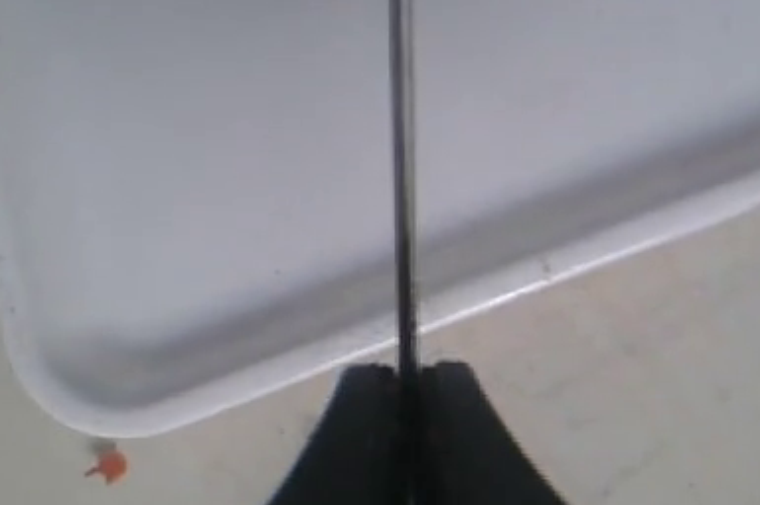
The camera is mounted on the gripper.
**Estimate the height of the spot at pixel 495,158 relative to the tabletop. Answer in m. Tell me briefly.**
Its height is 0.000 metres.

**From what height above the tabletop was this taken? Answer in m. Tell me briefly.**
The camera is at 0.207 metres.

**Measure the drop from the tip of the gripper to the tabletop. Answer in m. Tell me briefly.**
The drop is 0.084 metres.

